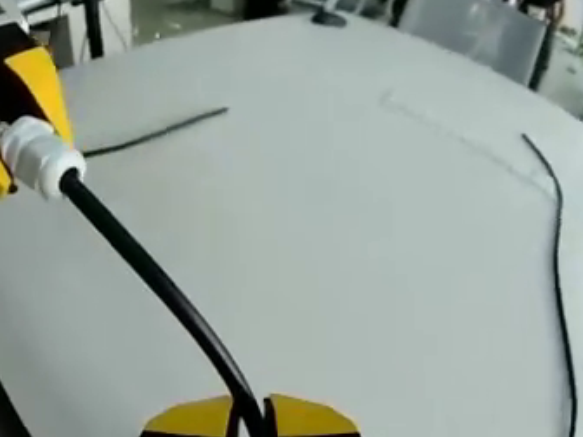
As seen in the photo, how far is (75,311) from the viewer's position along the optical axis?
214 millimetres

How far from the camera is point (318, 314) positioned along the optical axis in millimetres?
248

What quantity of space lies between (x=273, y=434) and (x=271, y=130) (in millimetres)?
376

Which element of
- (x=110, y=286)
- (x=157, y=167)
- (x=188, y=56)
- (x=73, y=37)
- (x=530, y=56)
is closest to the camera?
(x=110, y=286)

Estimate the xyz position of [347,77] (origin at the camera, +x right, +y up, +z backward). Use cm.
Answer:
(10.3, 24.3, -60.0)

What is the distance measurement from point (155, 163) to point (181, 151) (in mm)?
34

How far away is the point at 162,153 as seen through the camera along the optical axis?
1.184ft

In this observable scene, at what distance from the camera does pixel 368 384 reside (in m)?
0.213

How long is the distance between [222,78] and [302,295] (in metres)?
0.395

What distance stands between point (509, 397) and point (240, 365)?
0.647ft

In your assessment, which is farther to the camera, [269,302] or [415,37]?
[415,37]

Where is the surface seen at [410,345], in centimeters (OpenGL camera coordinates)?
(8.5, -8.8, -23.8)

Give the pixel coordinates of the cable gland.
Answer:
(37, 156)

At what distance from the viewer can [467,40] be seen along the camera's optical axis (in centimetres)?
95.2

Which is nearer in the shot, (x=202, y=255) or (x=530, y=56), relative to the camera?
(x=202, y=255)

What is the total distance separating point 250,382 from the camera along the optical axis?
0.204 m

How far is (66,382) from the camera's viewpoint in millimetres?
177

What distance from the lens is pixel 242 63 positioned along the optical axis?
0.589 metres
